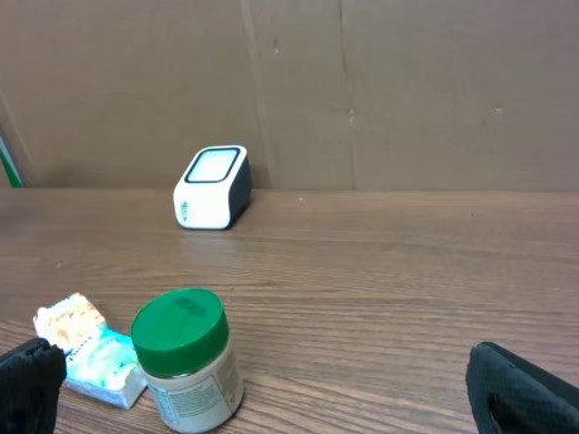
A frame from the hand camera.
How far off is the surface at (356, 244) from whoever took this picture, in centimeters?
I'd estimate 50.0 cm.
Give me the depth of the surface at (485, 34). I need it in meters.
Its depth is about 0.498 m.
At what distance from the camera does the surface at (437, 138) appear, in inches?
It's about 22.5 in away.
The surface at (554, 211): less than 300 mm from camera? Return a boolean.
False
